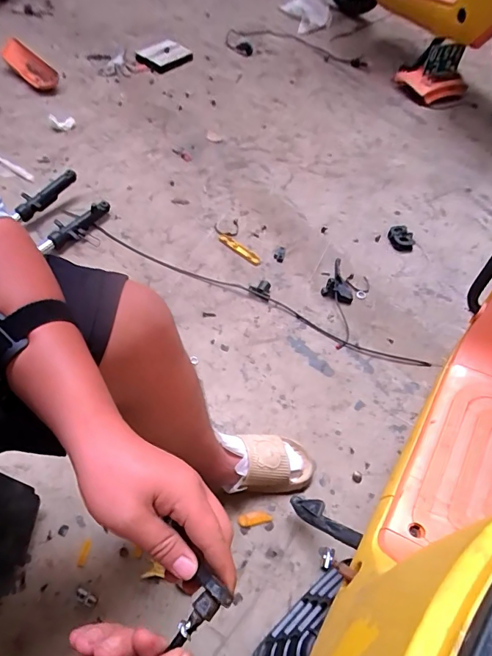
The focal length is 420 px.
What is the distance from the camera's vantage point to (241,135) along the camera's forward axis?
159.1cm

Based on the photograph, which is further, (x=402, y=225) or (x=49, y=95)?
(x=49, y=95)

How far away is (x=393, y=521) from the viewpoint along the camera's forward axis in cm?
53.8

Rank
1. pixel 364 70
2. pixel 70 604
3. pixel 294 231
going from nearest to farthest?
pixel 70 604 → pixel 294 231 → pixel 364 70

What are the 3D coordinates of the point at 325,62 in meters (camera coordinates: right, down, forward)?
(0.299, -1.017, 1.893)

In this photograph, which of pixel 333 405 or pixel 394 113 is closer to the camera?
pixel 333 405

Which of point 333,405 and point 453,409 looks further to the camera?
point 333,405

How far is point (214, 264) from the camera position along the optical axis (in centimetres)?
122.9

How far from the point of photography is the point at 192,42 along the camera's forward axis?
1.934 m

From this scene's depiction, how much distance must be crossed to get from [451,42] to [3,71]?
1.696m

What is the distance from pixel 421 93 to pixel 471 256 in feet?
2.784

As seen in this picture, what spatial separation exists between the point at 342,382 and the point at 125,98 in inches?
53.99

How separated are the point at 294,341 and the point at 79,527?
67.1 cm

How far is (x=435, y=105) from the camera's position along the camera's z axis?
77.82 inches

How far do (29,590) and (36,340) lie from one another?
2.135ft

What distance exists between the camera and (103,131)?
1562 mm

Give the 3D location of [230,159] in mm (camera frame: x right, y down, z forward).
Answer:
(-62, -542, 1501)

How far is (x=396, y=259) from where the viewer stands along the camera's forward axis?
4.353 ft

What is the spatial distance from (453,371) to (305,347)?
0.392 m

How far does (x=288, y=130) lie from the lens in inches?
64.44

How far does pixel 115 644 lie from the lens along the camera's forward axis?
22.1cm

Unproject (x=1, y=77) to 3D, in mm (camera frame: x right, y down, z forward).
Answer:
(-982, -976, 1761)

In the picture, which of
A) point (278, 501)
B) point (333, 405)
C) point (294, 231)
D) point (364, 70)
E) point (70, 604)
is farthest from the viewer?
point (364, 70)
